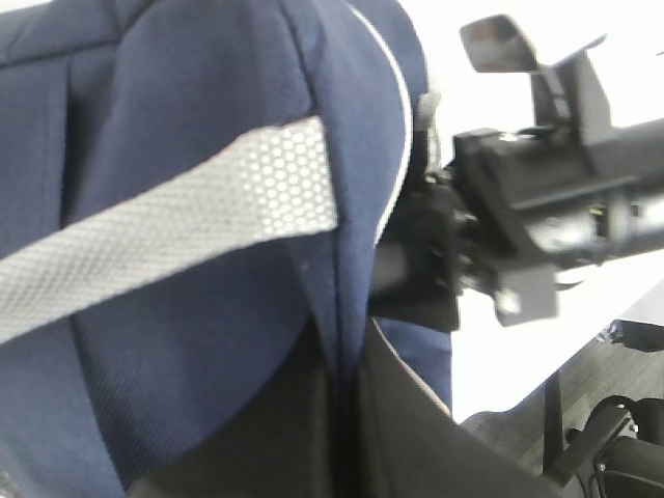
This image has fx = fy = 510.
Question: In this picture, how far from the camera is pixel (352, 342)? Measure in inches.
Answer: 3.8 in

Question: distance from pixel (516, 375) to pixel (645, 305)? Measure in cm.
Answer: 42.3 cm

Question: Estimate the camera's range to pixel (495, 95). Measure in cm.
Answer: 45.5 cm

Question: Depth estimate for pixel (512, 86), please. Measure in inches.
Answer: 18.4 in

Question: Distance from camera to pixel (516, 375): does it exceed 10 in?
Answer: yes

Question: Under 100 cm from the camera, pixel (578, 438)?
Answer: yes

